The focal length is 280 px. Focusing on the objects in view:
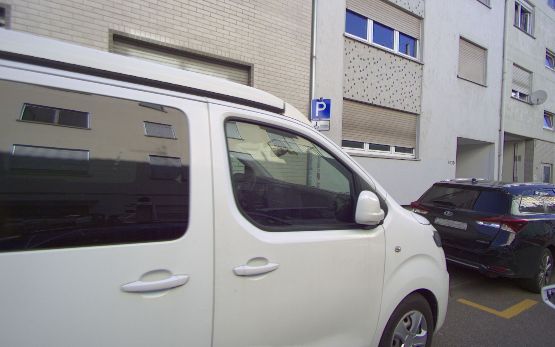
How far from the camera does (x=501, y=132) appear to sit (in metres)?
12.4

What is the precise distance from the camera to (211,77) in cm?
142

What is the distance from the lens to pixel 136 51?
1114 mm

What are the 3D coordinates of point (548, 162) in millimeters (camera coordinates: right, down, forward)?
(13591, -639, 14391)

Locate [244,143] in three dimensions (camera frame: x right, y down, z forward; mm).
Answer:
(-178, -156, 1431)

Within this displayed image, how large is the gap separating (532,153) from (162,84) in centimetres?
1718

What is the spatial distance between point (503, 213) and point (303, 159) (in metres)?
3.49

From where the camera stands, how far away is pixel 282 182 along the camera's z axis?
1537mm

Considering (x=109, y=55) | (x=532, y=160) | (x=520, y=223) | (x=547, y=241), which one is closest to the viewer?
(x=109, y=55)

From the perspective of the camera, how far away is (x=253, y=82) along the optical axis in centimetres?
141

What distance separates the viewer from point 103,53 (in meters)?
1.01

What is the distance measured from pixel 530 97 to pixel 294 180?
1605 centimetres

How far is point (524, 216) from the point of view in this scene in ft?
11.8

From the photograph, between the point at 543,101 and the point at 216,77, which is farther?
the point at 543,101

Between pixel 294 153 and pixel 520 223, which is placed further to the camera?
pixel 520 223

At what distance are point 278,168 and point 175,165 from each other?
54 cm

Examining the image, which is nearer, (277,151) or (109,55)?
(109,55)

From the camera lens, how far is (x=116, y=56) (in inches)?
40.3

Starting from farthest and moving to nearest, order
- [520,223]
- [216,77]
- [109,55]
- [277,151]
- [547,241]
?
[547,241], [520,223], [277,151], [216,77], [109,55]

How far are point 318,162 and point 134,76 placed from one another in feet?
3.60

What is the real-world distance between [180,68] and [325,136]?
0.93 m

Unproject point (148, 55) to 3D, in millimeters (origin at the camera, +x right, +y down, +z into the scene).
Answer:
(-514, -453, 1117)

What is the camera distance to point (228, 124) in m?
1.44
